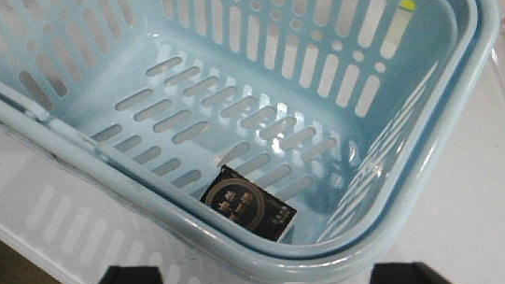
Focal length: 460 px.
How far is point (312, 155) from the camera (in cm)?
42.0
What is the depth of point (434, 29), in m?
0.294
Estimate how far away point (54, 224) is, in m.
0.395
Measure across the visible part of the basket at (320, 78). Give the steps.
True span ≈ 21.9 cm
Edge pixels: (3, 124), (453, 124)
Span in pixels = 453 - 3 = 450 px
